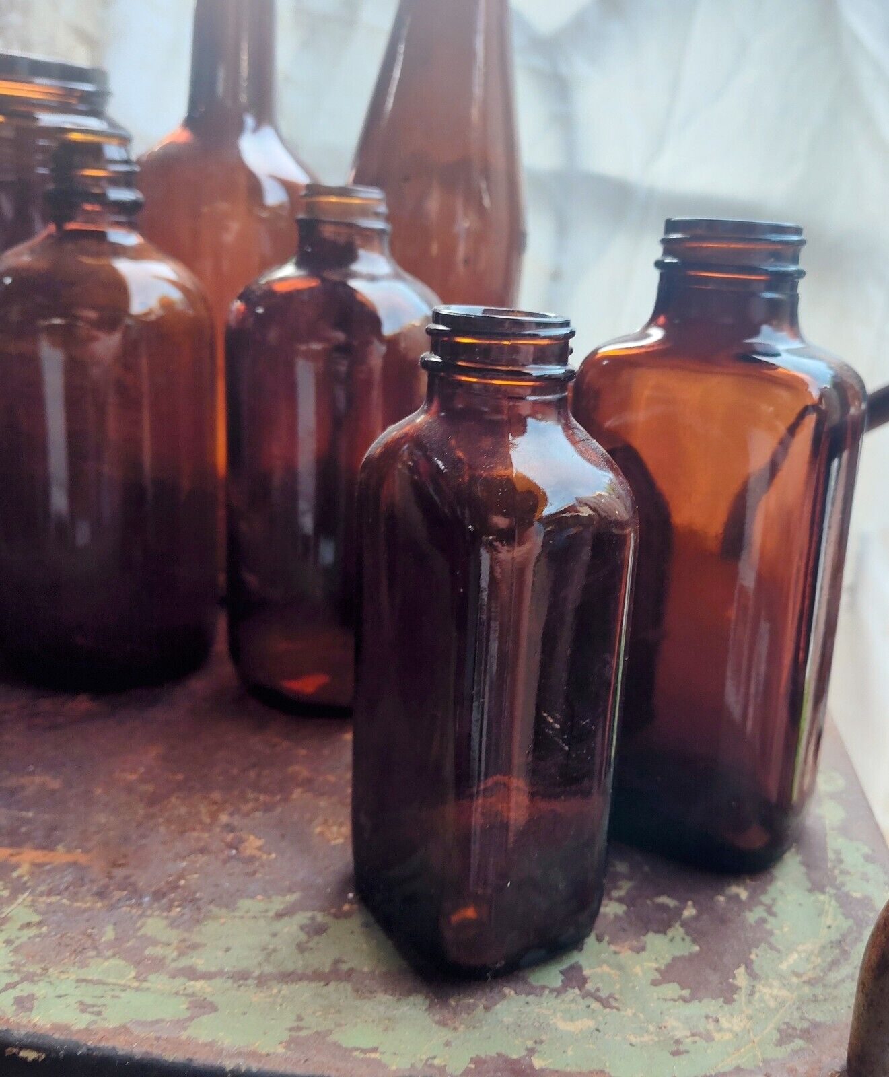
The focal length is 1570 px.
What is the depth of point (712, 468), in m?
0.332
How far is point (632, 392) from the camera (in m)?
0.340
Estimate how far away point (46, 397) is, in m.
0.392
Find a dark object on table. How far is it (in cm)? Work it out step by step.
Pixel: (486, 651)
Opposite edges: (476, 975), (503, 312)
Size in the image = √((503 − 476)² + (975 − 312)²) = 664 px
Physical size ≈ 12.8 cm
Depth = focal length × physical size ÷ size in the image = 1570 × 12.8 ÷ 664 = 30.3 cm
